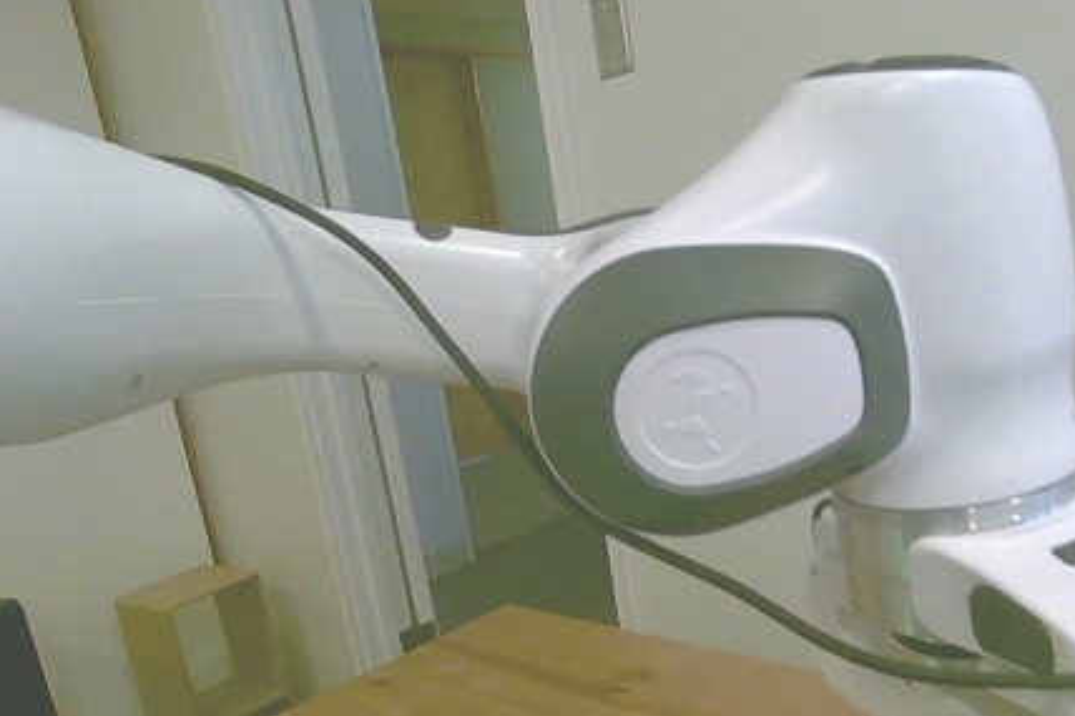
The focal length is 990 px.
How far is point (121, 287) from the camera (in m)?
0.298
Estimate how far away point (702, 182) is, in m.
0.292
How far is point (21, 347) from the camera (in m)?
0.276
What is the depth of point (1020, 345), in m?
0.285
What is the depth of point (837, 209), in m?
0.276
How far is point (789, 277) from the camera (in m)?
0.267
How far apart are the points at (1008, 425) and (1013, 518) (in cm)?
2.8
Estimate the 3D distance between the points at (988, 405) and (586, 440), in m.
0.119
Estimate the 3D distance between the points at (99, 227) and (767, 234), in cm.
19.4
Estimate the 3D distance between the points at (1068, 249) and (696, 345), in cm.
11.7
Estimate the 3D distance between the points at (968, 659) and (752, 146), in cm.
17.9
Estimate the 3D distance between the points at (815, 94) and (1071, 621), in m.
0.164
